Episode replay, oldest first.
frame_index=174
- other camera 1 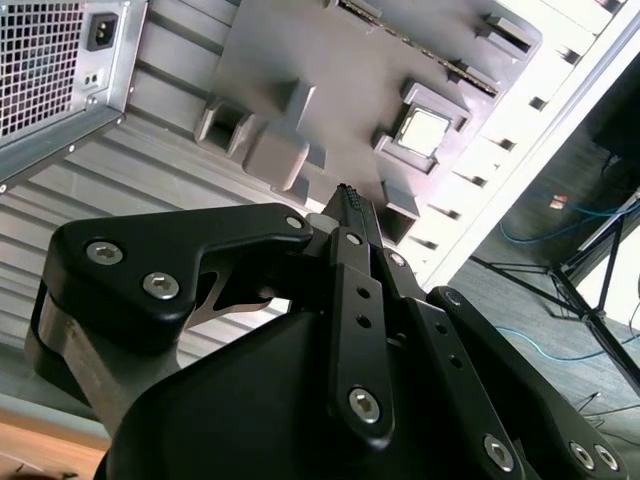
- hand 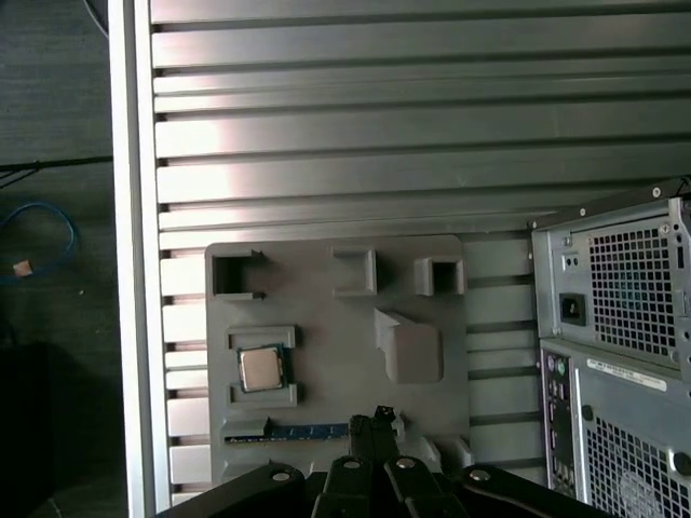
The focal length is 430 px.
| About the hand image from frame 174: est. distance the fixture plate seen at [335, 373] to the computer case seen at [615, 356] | 206 millimetres |
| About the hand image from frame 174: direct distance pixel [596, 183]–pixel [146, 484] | 471 millimetres |
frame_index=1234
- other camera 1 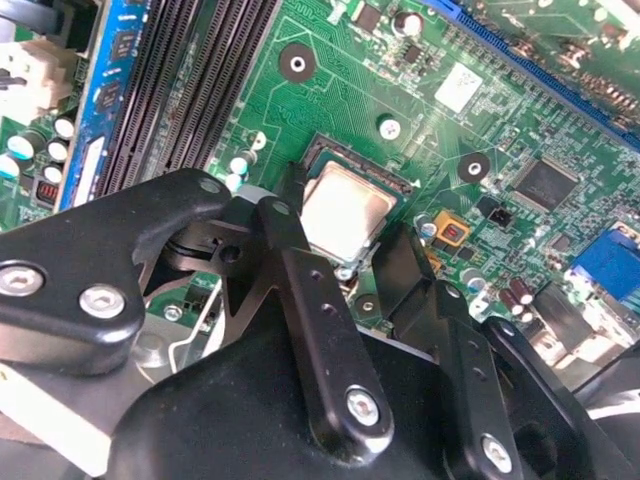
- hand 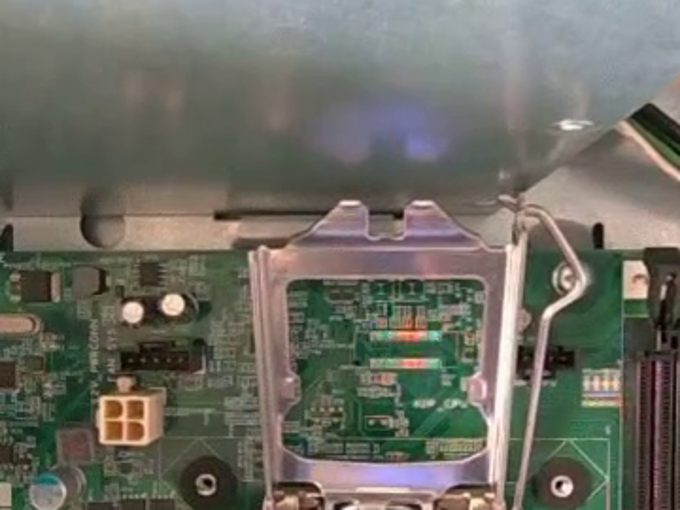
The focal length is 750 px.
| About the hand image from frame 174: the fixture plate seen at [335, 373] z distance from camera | 360 millimetres |
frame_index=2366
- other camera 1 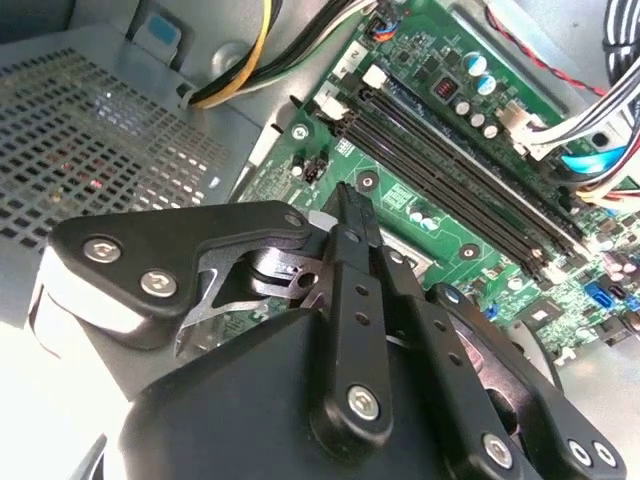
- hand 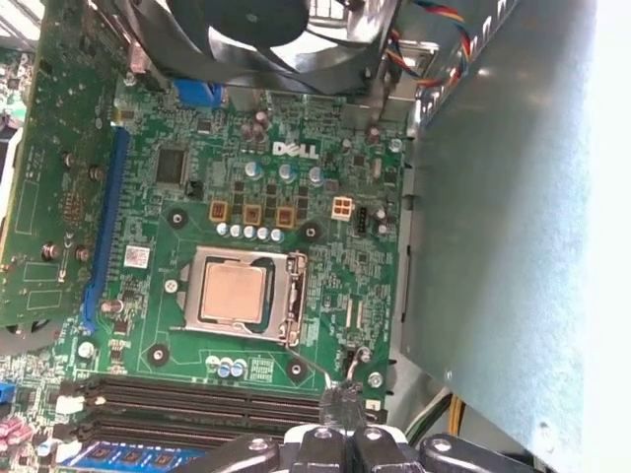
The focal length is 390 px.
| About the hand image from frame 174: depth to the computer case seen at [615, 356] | 278 millimetres |
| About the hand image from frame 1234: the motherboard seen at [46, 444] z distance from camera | 155 millimetres |
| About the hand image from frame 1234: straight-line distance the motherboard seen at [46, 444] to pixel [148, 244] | 49 millimetres |
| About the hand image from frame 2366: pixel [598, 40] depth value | 86 millimetres |
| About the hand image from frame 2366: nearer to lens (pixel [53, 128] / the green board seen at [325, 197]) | pixel [53, 128] |
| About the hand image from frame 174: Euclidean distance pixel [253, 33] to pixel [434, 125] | 180 millimetres |
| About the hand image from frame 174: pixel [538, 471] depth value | 370 millimetres |
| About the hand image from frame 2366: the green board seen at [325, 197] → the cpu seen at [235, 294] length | 73 millimetres |
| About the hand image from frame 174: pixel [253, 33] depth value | 376 millimetres |
